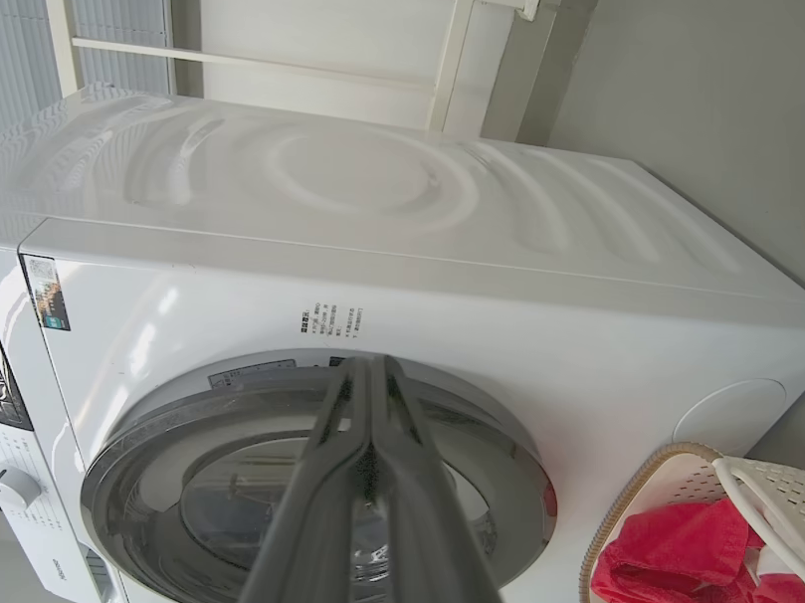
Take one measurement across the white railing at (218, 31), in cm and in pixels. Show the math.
Actual size ≈ 84.5 cm
Opposite edges: (51, 31), (466, 31)
Apparent size = 466 - 51 = 415 px
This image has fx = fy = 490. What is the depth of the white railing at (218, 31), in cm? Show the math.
Distance from the camera = focal length · actual size / apparent size = 490 · 84.5 / 415 = 99.8 cm
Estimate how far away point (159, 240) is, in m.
0.393
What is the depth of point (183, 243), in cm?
39.2
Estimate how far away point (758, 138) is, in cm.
52.1
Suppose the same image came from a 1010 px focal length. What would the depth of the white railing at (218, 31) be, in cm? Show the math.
Distance from the camera = focal length · actual size / apparent size = 1010 · 84.5 / 415 = 205.7 cm
